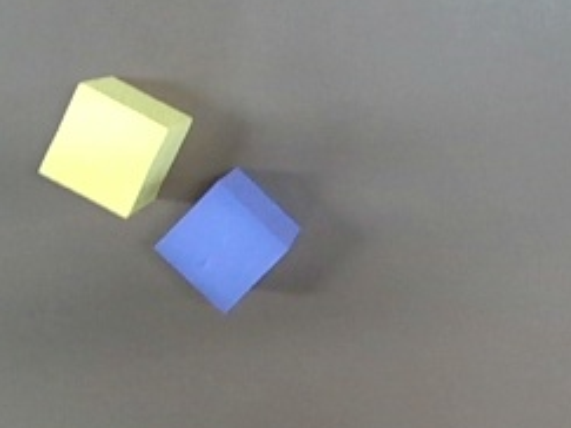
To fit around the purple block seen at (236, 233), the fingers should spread 7.3 centimetres.
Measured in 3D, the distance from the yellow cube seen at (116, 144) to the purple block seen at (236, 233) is 8.9 centimetres.
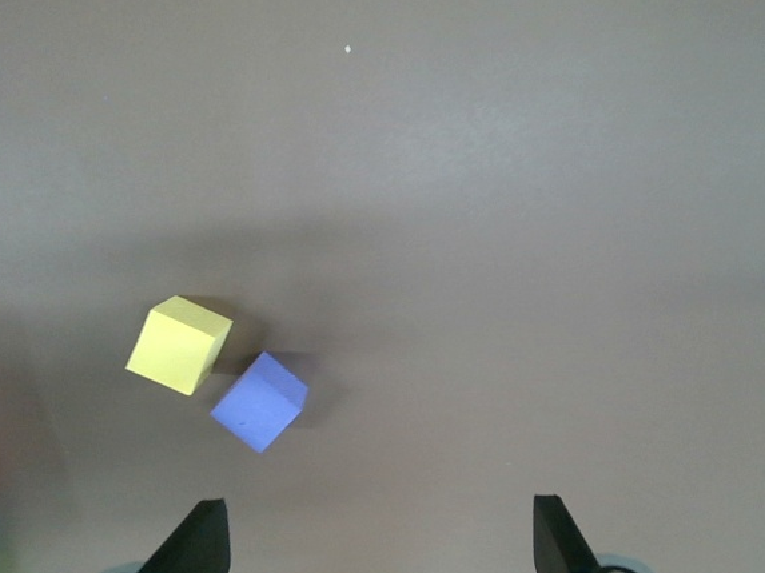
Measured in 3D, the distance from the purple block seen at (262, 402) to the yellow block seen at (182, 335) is 9.2 centimetres.
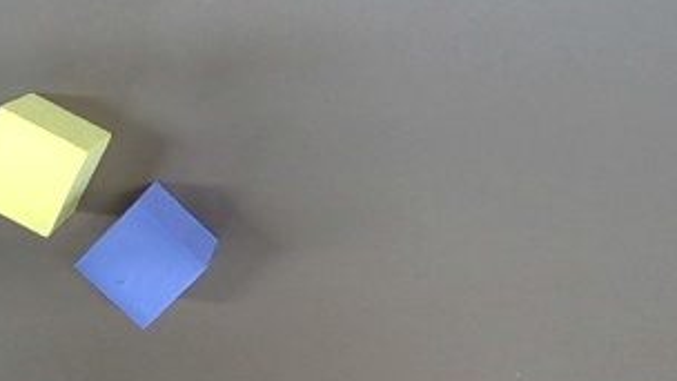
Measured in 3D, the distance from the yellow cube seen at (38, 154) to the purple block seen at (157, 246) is 9.0 centimetres.
